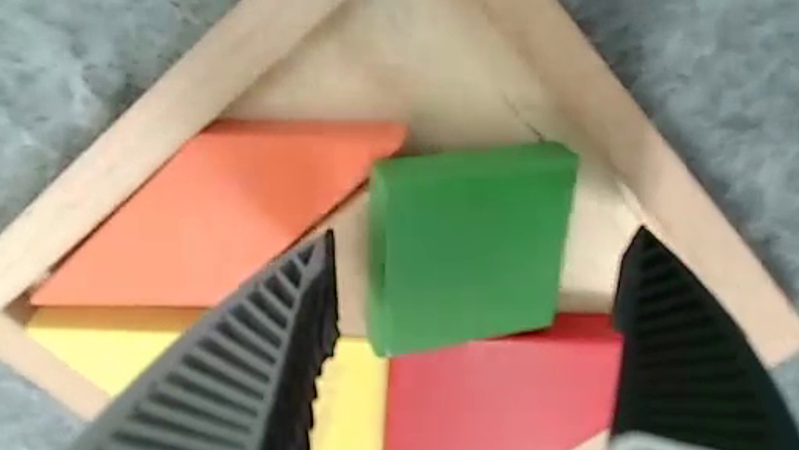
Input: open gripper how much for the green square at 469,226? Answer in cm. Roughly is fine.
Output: It's about 3 centimeters across.
